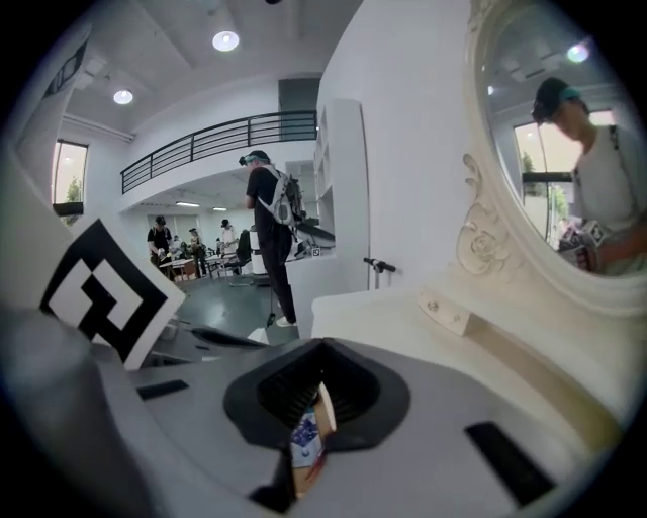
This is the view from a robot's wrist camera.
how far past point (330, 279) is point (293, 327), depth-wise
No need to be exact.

approx. 401 mm

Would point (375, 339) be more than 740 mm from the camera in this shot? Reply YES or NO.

NO

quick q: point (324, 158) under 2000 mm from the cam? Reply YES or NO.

YES

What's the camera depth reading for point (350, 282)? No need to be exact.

approx. 1133 mm

